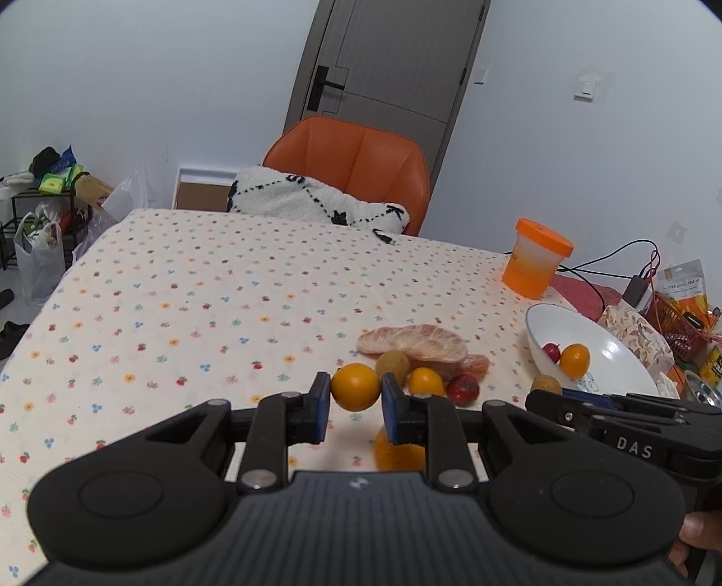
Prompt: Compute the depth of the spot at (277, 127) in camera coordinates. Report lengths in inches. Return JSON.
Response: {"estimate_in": 57.0}

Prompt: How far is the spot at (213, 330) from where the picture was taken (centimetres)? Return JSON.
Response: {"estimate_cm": 24.7}

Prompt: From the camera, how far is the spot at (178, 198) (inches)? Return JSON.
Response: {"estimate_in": 54.7}

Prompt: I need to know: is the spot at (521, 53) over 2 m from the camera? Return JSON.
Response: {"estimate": false}

